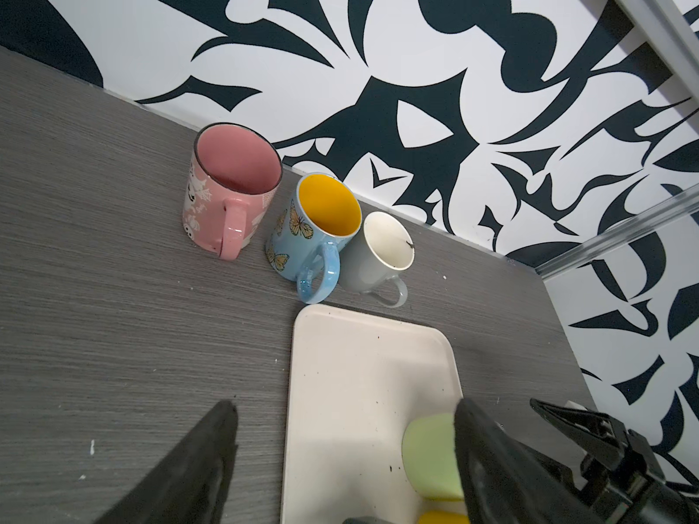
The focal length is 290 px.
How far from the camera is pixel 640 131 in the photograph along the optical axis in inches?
20.81

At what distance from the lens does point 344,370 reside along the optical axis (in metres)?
0.372

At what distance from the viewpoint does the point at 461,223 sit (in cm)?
69.3

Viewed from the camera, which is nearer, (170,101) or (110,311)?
(110,311)

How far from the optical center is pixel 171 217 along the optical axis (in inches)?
13.44

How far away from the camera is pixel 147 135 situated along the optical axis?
373mm

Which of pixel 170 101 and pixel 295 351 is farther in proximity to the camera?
pixel 170 101

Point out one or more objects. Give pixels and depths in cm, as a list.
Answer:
- tray (367, 372): 39.0 cm

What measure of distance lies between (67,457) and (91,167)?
0.885 ft

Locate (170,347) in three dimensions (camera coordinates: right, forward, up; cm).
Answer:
(-17.6, 28.3, -7.8)

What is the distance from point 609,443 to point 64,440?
1.515 ft

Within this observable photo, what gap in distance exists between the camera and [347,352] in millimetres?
386

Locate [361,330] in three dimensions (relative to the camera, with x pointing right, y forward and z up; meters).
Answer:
(0.016, 0.413, -0.089)

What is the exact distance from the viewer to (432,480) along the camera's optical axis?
32.9 centimetres

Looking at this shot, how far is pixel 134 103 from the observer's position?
0.401 meters

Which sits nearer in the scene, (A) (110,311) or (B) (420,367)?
(A) (110,311)

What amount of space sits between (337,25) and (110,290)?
1.253ft

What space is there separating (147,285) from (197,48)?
0.287 meters
